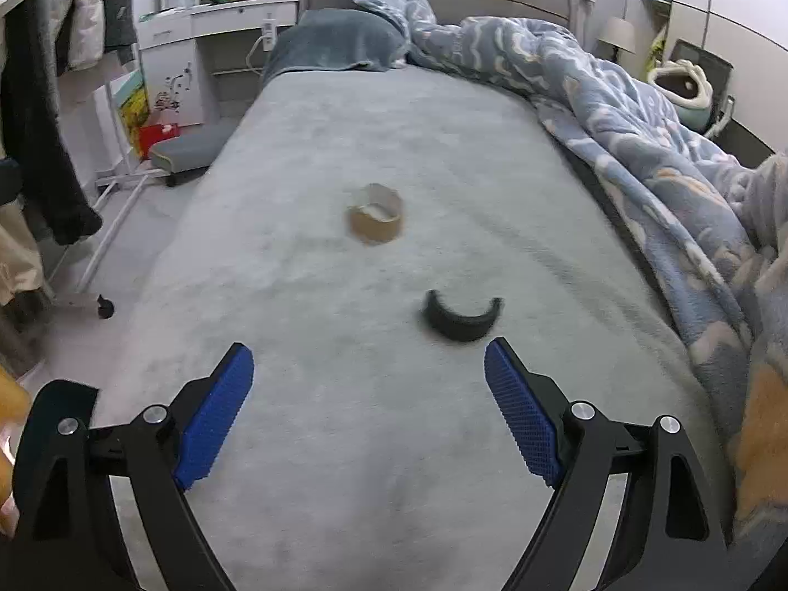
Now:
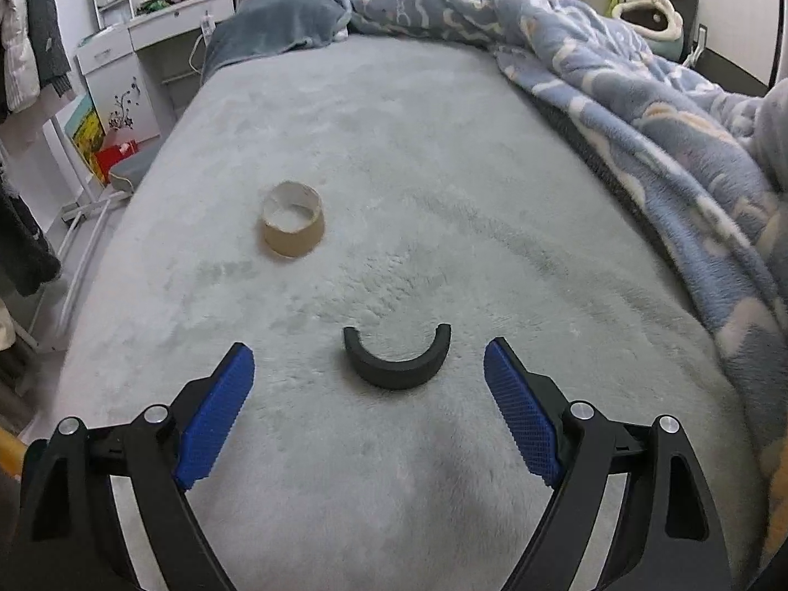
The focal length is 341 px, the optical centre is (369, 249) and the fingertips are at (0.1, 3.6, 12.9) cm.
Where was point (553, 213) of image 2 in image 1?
[574, 242]
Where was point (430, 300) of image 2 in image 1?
[483, 286]
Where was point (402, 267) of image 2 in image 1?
[462, 261]
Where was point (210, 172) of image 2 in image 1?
[293, 165]
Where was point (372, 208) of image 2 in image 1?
[438, 217]
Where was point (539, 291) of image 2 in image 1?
[560, 293]
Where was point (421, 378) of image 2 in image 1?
[477, 334]
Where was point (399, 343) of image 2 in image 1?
[463, 308]
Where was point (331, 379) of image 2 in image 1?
[411, 329]
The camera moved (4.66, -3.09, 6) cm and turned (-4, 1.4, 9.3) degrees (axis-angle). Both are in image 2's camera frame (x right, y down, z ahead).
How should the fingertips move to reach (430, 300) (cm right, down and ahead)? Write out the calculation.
Same point in image 1: (483, 286)
Lens distortion: small
Without the rotation = (483, 286) rotated by (4, -1.4, -9.3) degrees = (476, 244)
Disparity in y = 244 − 300 = -56 px
Pixels from centre = 244 − 249 = -5 px
Depth = (focal length × move down − pixels from centre × move ahead) ÷ disparity = (341 × (-3.09) − (-5) × 6) ÷ (-56) = (-1053.69 − (-30)) ÷ (-56) = -1023.69 ÷ (-56) = 18.3 cm
Right of the camera = (x − centre x) × depth ÷ focal length = (430 − 369) × 18.3 ÷ 341 = 3.3 cm
Down from the camera = (y − centre y) × depth ÷ focal length = (300 − 249) × 18.3 ÷ 341 = 2.7 cm
From the fingertips = (right, down, depth) − fingertips = (3.3, 2.7, 18.3) − (0.1, 3.6, 12.9) = (3.2, -0.9, 5.4) cm
Would closing now pinch that exact spot? no
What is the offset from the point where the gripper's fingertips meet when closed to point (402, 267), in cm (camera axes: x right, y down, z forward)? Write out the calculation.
Same point in image 1: (462, 261)
Lens distortion: too large to triangulate
Estimated depth ≈ 20.1 cm
Right of the camera = (x − centre x) × depth ÷ focal length = (402 − 369) × 20.1 ÷ 341 = 1.9 cm
Down from the camera = (y − centre y) × depth ÷ focal length = (267 − 249) × 20.1 ÷ 341 = 1.1 cm
From the fingertips = (right, down, depth) − fingertips = (1.9, 1.1, 20.1) − (0.1, 3.6, 12.9) = (1.8, -2.5, 7.2) cm
Would closing now pinch that exact spot? no
